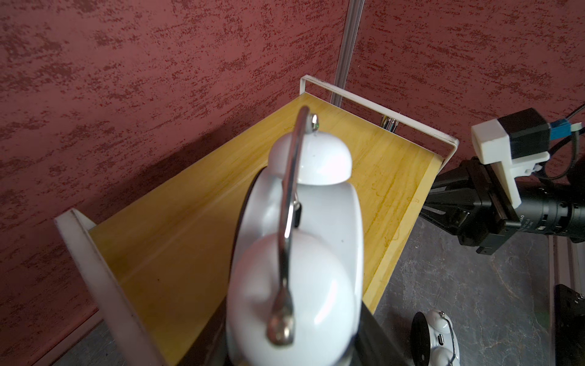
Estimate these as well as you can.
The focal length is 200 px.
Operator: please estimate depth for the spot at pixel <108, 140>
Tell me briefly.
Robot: Maybe 11.6 inches.
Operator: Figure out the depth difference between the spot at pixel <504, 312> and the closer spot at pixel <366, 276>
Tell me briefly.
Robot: It's 11.5 inches deeper.
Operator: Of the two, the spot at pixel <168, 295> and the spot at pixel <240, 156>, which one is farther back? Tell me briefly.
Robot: It would be the spot at pixel <240, 156>.
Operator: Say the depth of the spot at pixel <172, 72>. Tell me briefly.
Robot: 12.5 inches or so.
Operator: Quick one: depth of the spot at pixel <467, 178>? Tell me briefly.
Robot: About 10.3 inches.
